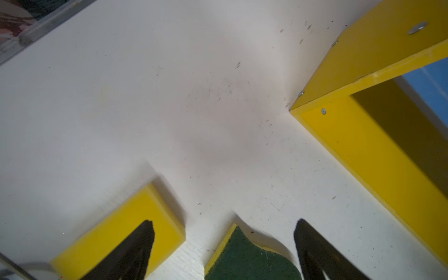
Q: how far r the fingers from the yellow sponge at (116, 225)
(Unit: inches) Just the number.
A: 4.8
